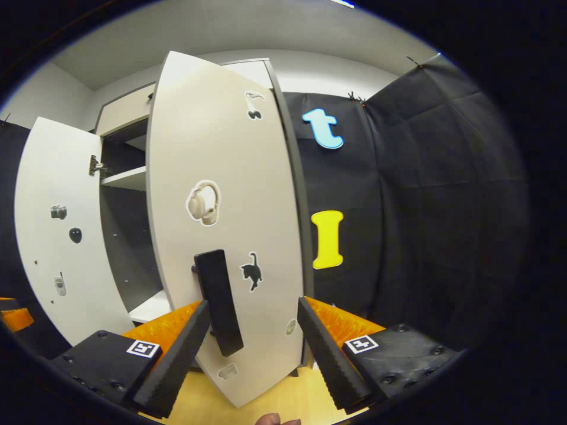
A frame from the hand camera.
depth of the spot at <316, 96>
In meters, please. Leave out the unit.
0.968
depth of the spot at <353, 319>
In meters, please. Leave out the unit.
0.097
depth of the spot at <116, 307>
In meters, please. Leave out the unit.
0.283
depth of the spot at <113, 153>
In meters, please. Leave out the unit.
0.359
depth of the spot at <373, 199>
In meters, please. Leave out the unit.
0.997
